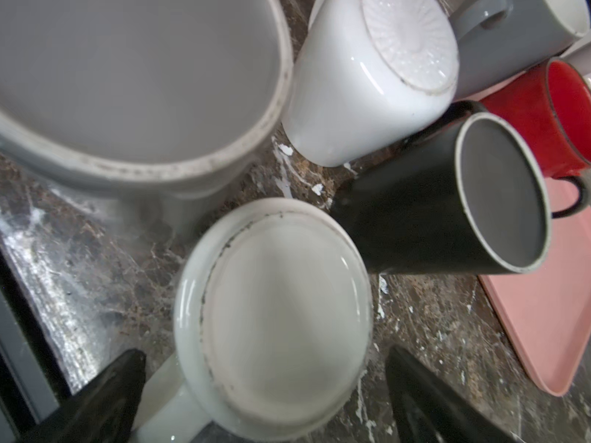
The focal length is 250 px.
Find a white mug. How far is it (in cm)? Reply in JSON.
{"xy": [274, 318], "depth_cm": 8.6}
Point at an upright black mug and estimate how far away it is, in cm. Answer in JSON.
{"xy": [447, 191], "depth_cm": 11.6}
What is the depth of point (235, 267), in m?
0.08
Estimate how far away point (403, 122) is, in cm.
13.6
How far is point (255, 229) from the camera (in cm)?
8.7
